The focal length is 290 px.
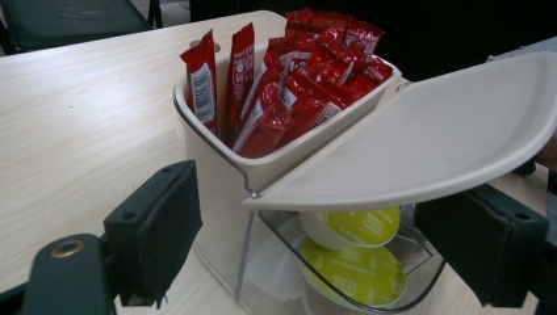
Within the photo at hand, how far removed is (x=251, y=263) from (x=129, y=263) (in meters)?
0.102

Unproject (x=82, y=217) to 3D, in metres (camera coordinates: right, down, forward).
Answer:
(-0.156, 0.047, 0.225)

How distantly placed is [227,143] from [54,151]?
197mm

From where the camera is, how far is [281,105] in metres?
0.125

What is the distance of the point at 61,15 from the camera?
2.910ft

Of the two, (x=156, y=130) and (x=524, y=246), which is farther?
(x=156, y=130)

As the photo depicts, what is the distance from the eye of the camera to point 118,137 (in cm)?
29.1

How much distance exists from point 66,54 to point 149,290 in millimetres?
430

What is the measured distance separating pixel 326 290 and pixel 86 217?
20.1cm

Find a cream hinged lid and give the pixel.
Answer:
[426, 138]

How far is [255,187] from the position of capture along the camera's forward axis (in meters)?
0.121

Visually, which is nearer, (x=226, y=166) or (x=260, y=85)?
(x=226, y=166)

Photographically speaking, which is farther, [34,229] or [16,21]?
[16,21]

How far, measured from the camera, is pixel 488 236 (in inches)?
2.65

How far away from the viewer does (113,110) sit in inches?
12.48

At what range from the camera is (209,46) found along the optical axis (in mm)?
135

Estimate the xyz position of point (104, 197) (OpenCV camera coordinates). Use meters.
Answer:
(-0.148, 0.034, 0.241)

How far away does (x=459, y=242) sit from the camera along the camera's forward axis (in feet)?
0.253
